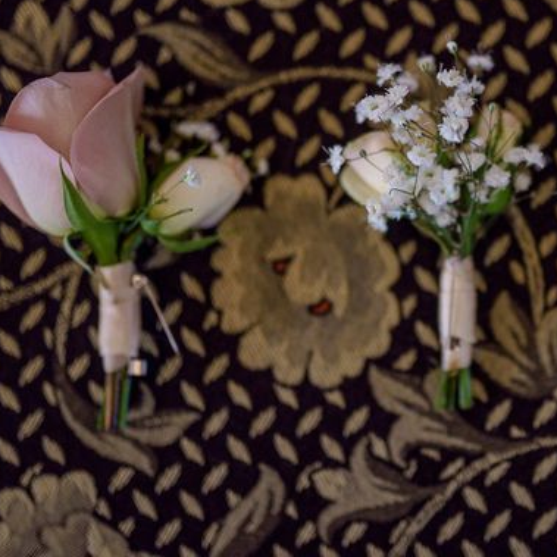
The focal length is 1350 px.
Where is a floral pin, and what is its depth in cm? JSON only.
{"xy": [443, 184], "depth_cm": 37.9}
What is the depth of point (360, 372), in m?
0.43
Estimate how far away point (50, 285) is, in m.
0.43
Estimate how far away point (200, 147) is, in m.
0.43
